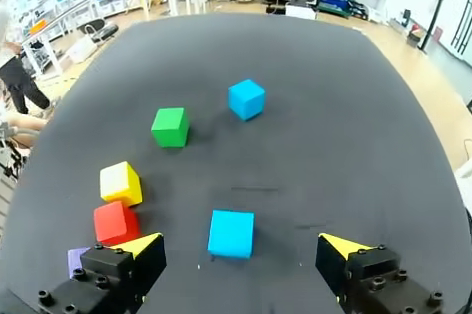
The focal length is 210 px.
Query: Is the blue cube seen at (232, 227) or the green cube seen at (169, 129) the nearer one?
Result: the blue cube
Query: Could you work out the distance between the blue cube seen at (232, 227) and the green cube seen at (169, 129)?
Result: 11.2 centimetres
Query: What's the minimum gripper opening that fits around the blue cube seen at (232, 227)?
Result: 3.0 centimetres
